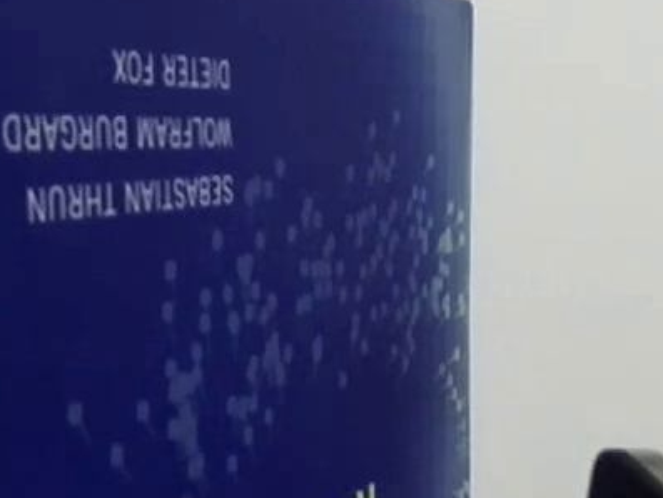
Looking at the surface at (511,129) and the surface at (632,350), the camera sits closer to the surface at (511,129).
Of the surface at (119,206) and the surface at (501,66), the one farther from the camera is the surface at (501,66).
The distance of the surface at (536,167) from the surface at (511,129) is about 1.9 centimetres.
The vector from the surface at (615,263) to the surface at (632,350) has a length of 3.5 centimetres.
